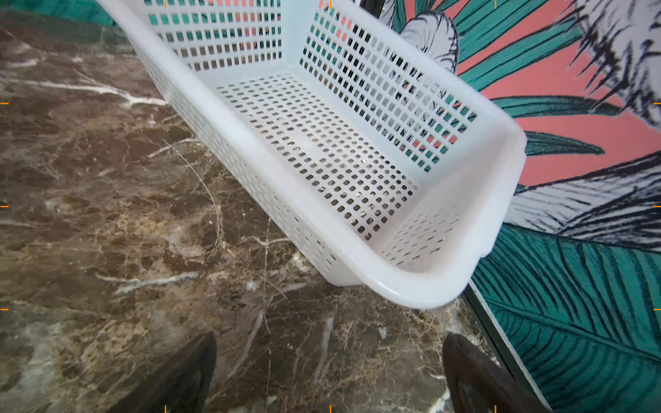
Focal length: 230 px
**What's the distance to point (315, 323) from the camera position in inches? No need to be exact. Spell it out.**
Seven inches

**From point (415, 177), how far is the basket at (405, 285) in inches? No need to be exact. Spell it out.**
Nine inches

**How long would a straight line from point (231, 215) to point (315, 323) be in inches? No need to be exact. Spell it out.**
Four inches

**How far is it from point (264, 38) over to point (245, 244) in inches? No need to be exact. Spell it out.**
Ten inches

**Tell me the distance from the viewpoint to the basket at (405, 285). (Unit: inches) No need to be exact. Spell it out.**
Four inches

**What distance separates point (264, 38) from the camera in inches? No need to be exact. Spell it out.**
Twelve inches

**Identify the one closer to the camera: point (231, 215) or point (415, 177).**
Point (231, 215)

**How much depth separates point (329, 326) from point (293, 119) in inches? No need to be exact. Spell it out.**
Five inches

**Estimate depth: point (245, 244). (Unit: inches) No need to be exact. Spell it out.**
Eight inches

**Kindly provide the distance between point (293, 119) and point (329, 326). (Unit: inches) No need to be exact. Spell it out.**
Nine inches

